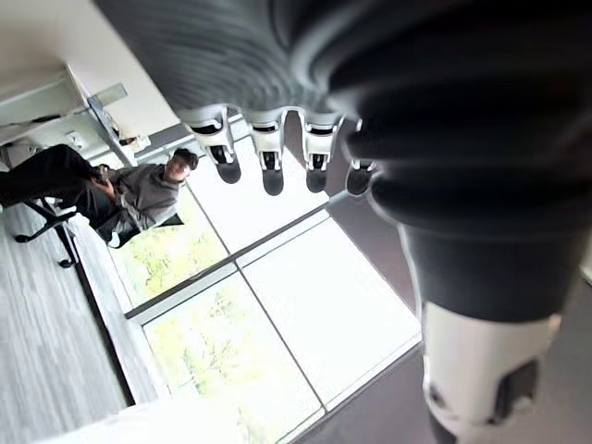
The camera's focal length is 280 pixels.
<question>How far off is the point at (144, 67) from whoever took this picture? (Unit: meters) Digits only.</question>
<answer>0.075</answer>
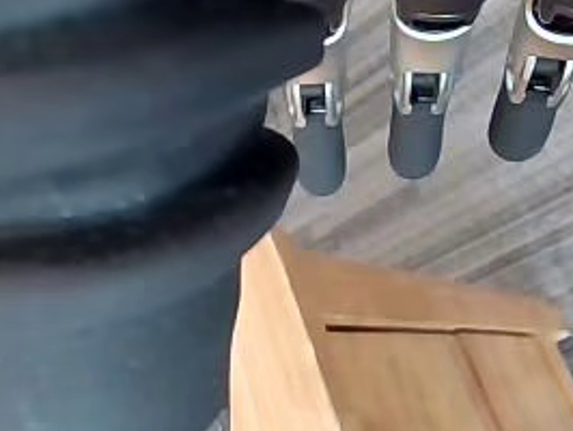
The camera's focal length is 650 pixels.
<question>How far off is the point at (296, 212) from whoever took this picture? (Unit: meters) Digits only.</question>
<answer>0.791</answer>
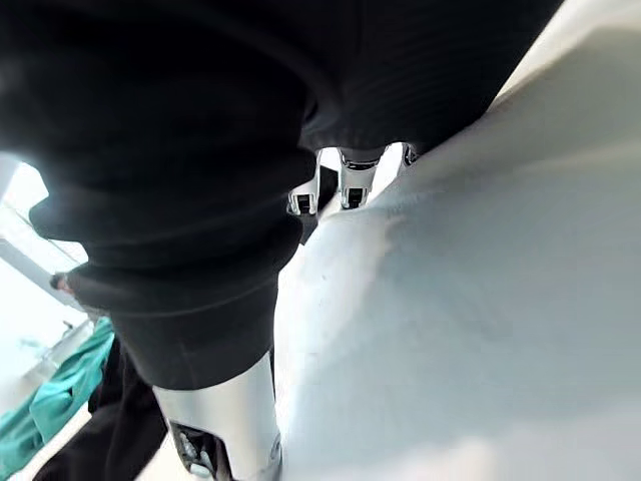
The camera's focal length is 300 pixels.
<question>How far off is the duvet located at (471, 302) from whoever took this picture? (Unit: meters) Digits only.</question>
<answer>0.087</answer>
